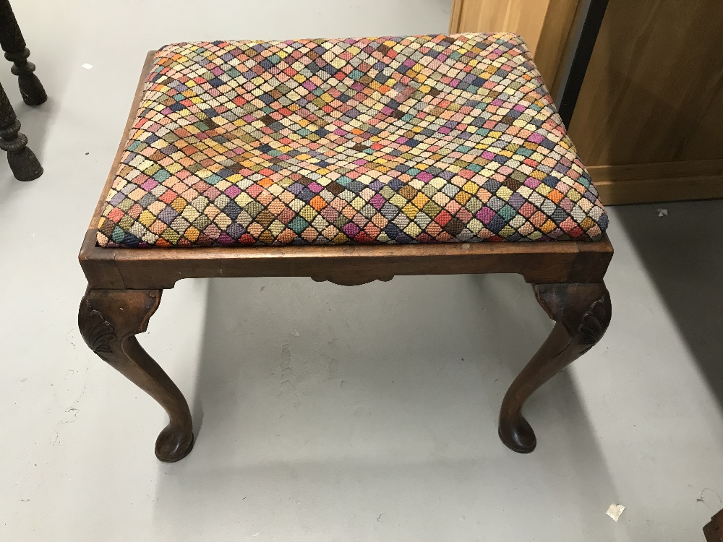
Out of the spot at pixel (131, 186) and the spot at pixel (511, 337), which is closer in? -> the spot at pixel (131, 186)
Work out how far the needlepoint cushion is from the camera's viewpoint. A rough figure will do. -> 104 cm
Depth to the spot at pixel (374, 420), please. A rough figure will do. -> 122 cm
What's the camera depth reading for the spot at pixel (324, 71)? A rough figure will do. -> 112 cm
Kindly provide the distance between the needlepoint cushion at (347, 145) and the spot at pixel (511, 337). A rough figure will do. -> 44 cm
